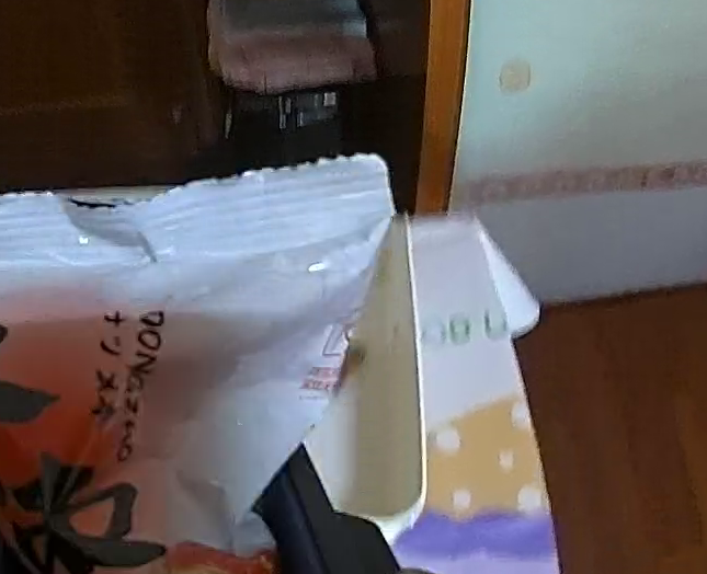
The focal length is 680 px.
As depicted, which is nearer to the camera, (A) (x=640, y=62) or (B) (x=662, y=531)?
(A) (x=640, y=62)

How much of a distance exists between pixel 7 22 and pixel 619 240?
53.92 inches

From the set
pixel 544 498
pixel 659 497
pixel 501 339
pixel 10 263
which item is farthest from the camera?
pixel 659 497

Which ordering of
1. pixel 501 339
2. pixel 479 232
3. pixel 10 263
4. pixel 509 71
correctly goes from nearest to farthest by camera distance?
pixel 10 263 < pixel 501 339 < pixel 479 232 < pixel 509 71

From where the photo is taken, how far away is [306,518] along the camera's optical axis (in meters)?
0.09

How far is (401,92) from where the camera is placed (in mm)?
1003

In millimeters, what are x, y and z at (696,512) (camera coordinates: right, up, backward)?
(687, -408, -1117)

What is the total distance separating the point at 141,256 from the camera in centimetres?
8.5

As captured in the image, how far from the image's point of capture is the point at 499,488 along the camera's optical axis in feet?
1.43

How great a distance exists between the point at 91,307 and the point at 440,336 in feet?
1.45

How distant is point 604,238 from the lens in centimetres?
124.4

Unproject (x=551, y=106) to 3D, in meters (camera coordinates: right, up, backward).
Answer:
(0.316, 0.266, -0.976)

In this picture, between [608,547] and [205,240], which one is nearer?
[205,240]

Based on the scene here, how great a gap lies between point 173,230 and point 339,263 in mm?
23

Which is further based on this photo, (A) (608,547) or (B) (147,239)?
(A) (608,547)

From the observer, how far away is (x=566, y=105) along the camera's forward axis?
98.0cm

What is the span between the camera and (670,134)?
106.0cm

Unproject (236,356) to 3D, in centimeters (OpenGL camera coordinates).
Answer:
(-1.6, -0.9, -8.8)

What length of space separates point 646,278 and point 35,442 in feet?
4.82

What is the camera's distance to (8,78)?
136.8 cm

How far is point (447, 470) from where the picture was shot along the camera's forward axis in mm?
445

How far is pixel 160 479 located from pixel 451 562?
36.1 cm

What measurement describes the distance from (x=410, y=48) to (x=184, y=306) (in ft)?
2.96
